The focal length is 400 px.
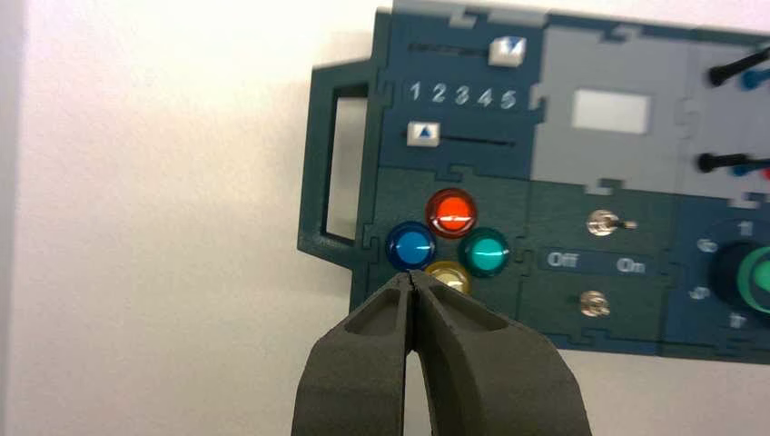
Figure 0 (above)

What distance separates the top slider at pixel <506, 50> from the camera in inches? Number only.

9.3

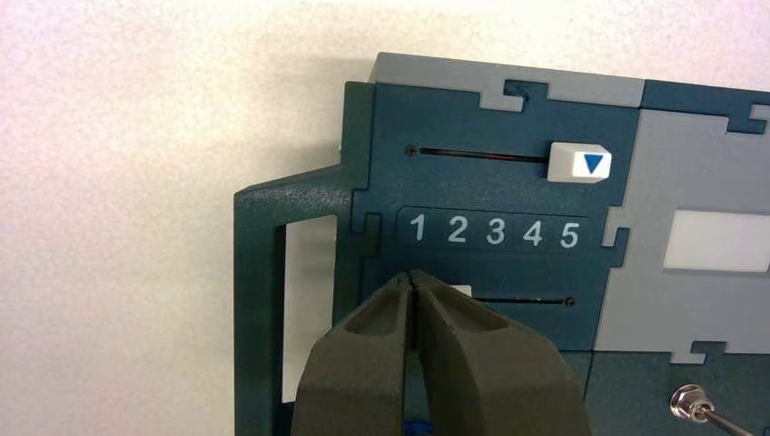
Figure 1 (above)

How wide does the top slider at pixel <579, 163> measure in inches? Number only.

0.5

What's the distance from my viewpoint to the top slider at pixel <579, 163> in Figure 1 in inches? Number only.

5.2

